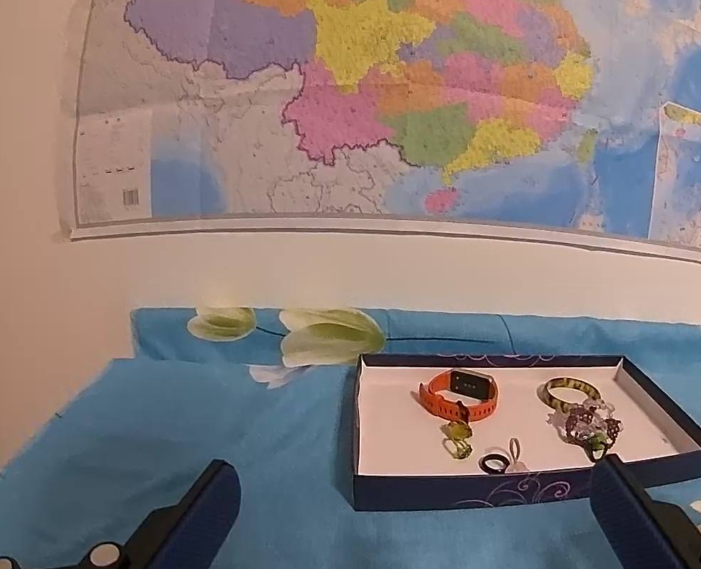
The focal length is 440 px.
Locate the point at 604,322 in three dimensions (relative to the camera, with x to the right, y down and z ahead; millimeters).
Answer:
(322, 42, 488)

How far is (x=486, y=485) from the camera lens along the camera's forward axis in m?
0.25

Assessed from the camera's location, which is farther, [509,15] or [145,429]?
[509,15]

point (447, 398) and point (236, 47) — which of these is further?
point (236, 47)

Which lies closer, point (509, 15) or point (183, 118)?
point (509, 15)

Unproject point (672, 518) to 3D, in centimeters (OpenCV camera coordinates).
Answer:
(6.4, 4.6, 6.1)

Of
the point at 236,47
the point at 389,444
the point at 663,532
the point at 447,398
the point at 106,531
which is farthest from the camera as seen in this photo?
the point at 236,47

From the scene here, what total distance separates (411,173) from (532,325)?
231 mm

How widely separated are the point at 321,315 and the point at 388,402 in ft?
0.51

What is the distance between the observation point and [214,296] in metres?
0.54

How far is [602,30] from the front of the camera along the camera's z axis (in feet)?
1.33

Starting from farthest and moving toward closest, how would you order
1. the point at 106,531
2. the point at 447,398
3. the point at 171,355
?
1. the point at 171,355
2. the point at 447,398
3. the point at 106,531

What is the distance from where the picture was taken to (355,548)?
0.753ft

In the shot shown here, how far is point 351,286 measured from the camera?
0.52 metres

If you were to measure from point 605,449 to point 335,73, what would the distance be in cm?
47.1

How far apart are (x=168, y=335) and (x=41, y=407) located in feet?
1.21

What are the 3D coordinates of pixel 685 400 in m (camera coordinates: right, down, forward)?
(0.368, 0.120, 0.366)

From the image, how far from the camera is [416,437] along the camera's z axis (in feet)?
1.12

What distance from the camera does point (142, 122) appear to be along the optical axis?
1.603 feet

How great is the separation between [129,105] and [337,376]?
437mm

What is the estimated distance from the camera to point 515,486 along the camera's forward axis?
251 mm

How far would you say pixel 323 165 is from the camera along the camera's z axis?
1.599 ft

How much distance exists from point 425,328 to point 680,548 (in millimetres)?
452
